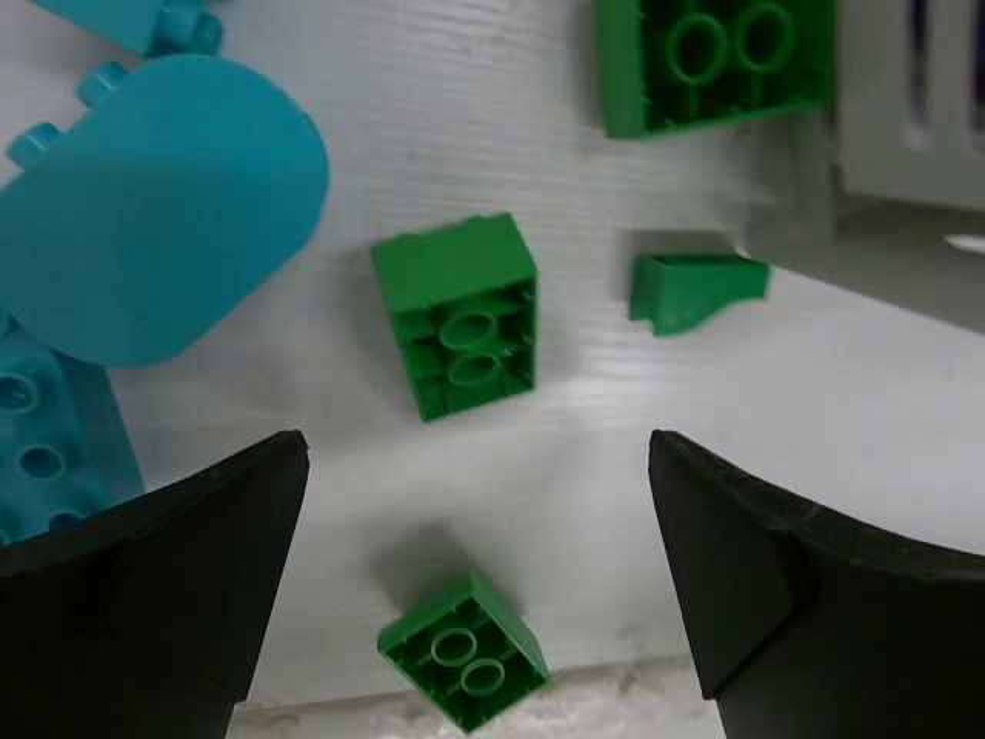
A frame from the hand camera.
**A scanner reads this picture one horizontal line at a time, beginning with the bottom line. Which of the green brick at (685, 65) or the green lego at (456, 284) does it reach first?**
The green lego

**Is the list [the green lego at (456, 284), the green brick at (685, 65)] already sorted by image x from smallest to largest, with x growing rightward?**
Yes

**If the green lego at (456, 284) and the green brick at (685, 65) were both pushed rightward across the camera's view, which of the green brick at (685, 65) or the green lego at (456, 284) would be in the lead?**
The green brick

